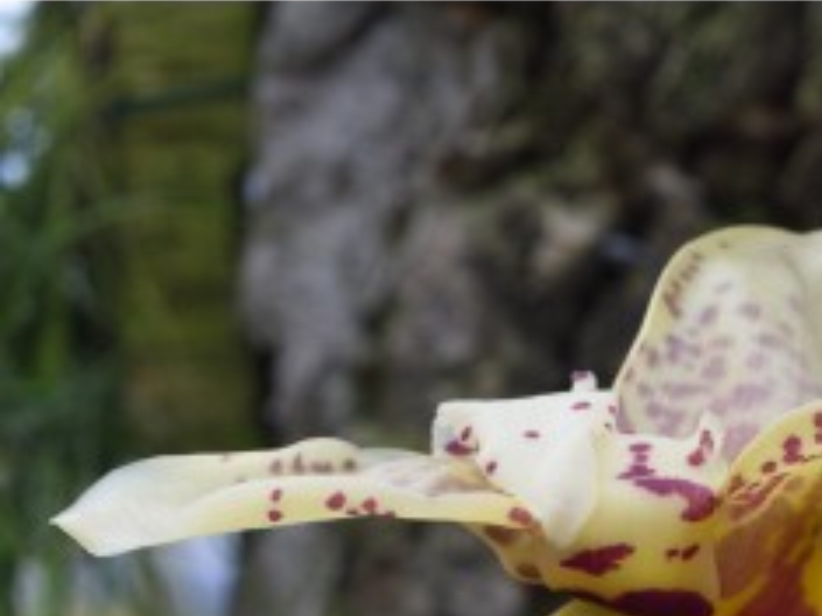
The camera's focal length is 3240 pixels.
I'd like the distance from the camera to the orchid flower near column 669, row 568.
The depth is 15.5 inches.
